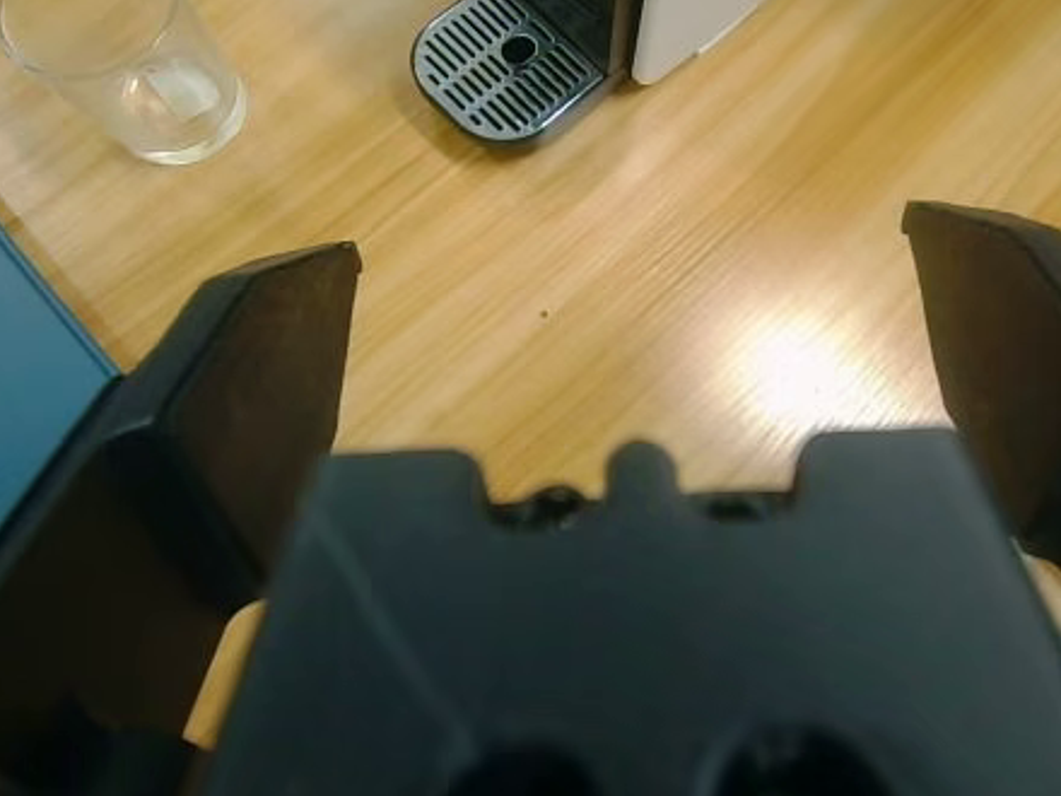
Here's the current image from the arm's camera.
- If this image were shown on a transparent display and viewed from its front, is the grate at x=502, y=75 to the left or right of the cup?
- Right
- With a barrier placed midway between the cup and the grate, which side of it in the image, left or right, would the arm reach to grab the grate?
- Right
